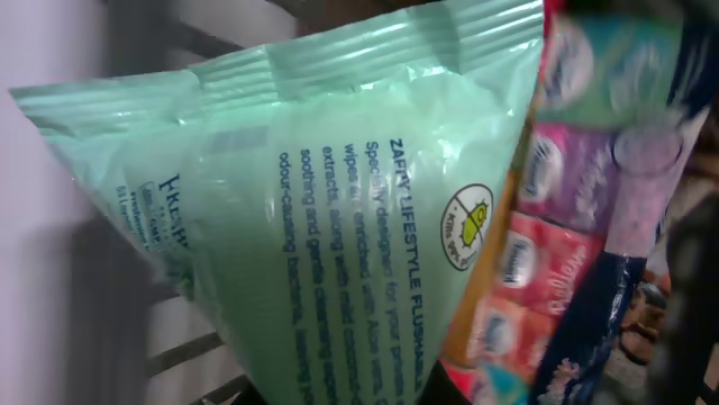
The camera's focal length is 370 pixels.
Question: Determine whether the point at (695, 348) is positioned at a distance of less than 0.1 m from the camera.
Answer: no

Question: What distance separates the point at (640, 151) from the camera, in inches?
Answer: 6.4 in

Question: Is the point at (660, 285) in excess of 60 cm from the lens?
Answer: no

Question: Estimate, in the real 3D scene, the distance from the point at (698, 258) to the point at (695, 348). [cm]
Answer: 5.5 cm

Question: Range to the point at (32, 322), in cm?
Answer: 12.8 cm

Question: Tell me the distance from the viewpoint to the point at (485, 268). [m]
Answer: 0.220 m

